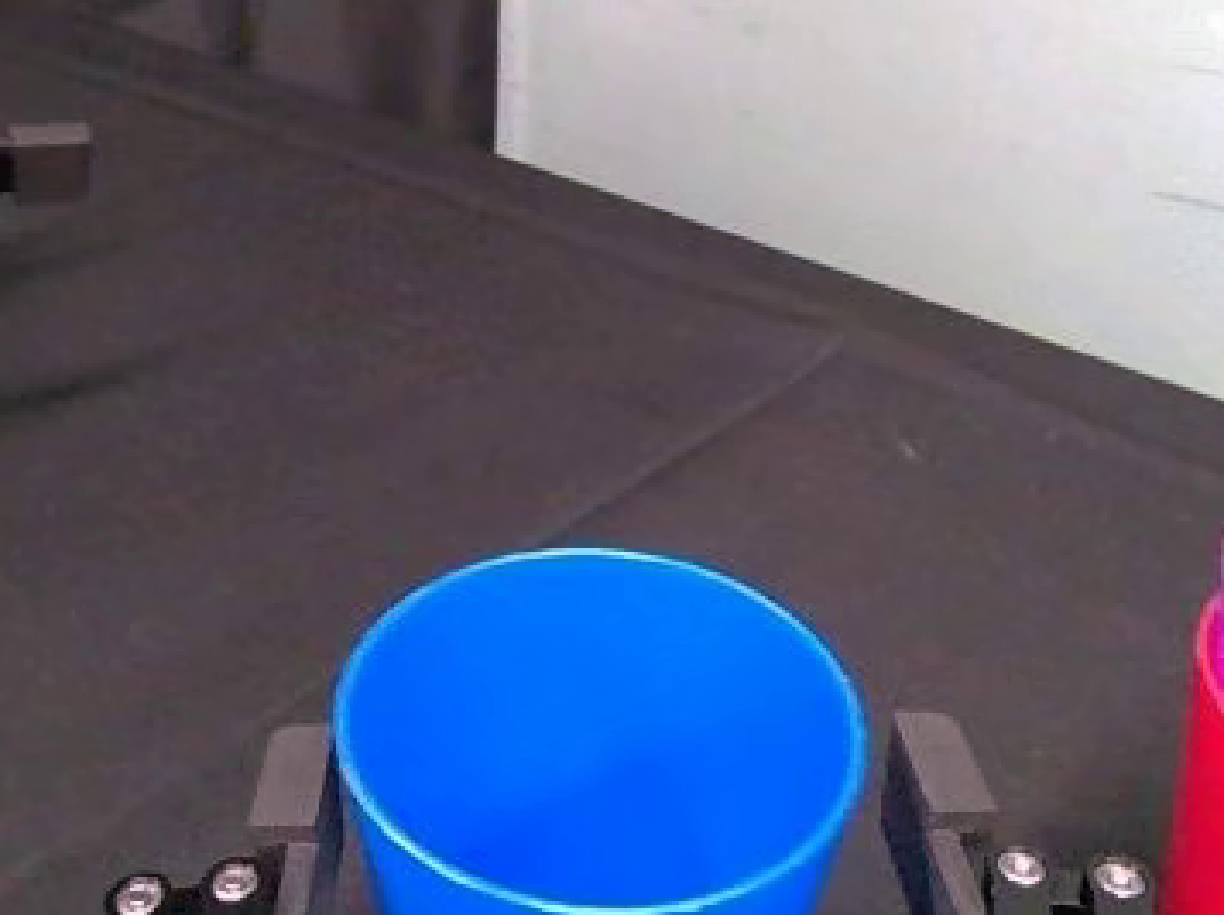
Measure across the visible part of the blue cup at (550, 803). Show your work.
Real size ≈ 6.1 cm
Edge pixels: (357, 823), (862, 773)
Size in pixels = √((862 - 357)² + (823 - 773)²) = 507 px
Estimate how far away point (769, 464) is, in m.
0.365
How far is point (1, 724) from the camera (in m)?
0.272
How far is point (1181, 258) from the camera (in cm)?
67.4
